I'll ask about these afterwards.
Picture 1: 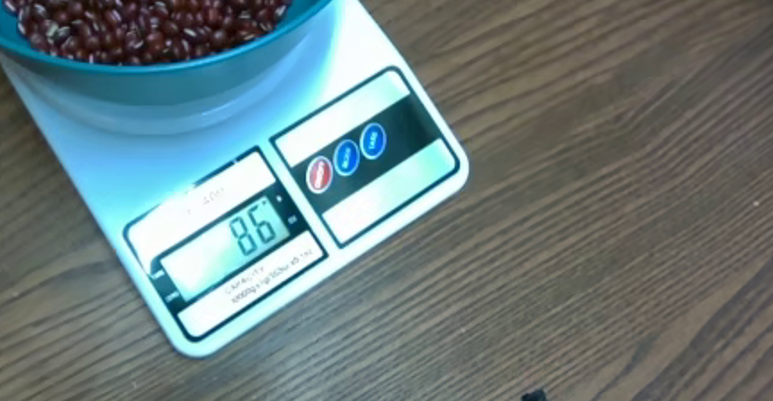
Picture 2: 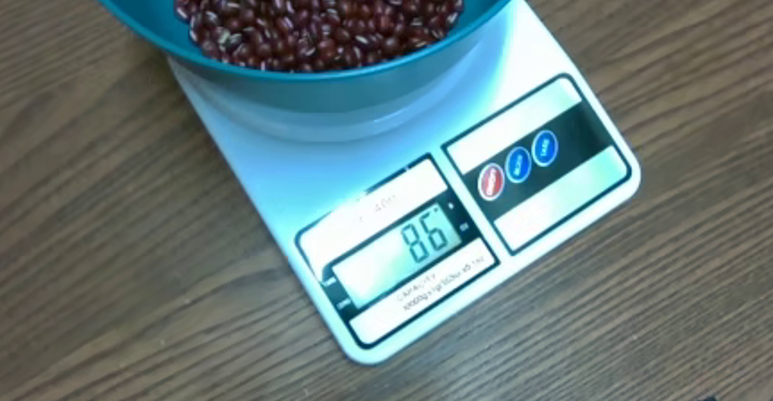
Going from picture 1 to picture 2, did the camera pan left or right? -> left
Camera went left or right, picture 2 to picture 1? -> right
